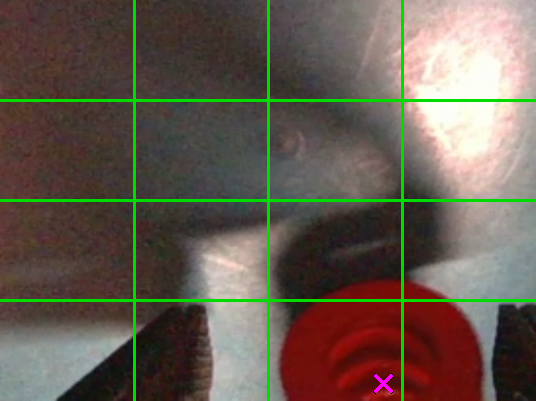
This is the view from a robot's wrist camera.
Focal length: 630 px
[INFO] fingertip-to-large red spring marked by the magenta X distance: 0.3 inches
